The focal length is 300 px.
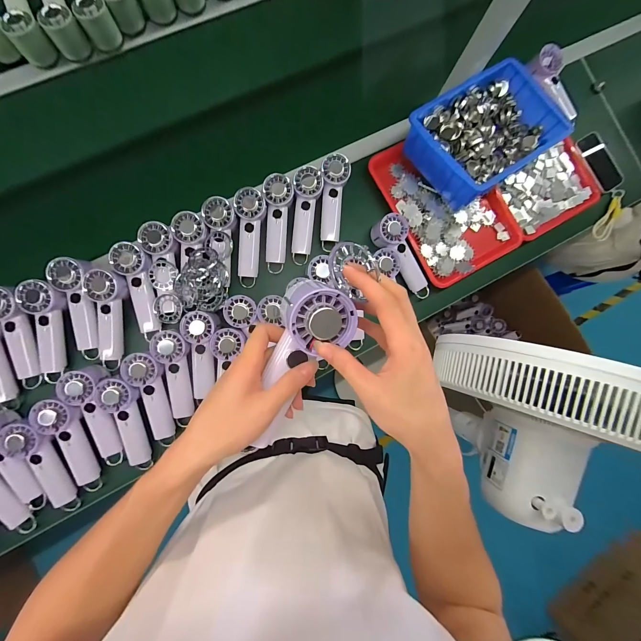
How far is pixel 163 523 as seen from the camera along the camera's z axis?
0.274 meters

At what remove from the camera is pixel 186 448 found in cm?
24.6

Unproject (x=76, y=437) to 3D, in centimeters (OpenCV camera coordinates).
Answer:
(-46.0, 22.0, 56.4)

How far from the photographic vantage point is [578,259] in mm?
1029

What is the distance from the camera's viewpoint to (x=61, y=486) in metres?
0.564

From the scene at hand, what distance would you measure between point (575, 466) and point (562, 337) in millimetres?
945

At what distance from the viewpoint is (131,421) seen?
0.577m

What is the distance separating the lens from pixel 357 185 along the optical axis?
26.86 inches

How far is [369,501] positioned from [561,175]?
2.854ft

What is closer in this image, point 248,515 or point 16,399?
point 248,515

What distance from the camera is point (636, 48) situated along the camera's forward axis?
0.805 meters

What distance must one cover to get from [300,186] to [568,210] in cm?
64.8

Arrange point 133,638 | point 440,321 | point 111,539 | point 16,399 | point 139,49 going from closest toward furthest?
point 133,638, point 111,539, point 16,399, point 139,49, point 440,321

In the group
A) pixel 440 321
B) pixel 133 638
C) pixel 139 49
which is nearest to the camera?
pixel 133 638

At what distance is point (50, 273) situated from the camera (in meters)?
0.552

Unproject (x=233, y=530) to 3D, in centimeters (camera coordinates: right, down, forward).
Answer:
(-7.7, 18.5, 26.4)

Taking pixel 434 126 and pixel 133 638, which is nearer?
pixel 133 638

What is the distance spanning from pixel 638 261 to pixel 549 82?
597 millimetres

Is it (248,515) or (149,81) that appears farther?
(149,81)

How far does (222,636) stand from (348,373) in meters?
0.187

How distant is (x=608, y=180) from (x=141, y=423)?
4.029ft

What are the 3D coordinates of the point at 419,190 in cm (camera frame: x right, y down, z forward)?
(22.3, -29.3, 67.5)

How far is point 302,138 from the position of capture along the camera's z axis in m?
0.739
